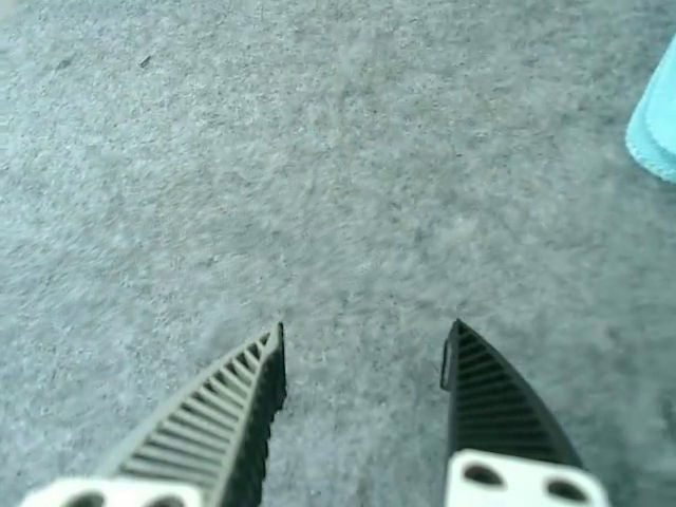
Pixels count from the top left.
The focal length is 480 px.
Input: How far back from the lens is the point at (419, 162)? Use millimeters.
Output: It's about 190 millimeters away.
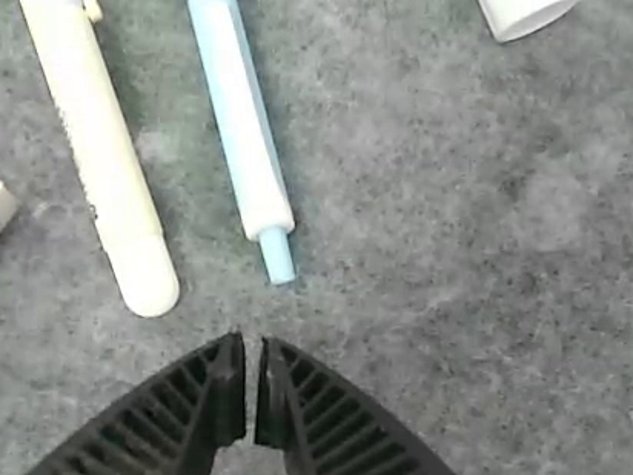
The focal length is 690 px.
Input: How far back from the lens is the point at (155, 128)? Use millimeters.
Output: It's about 148 millimeters away.
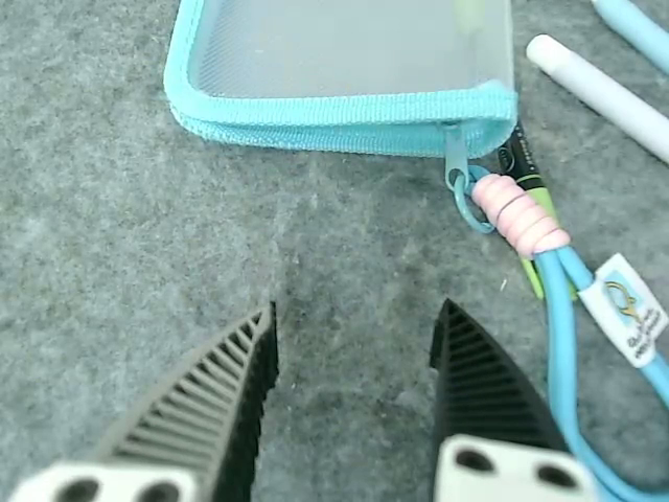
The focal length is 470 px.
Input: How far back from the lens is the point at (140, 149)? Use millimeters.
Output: It's about 175 millimeters away.
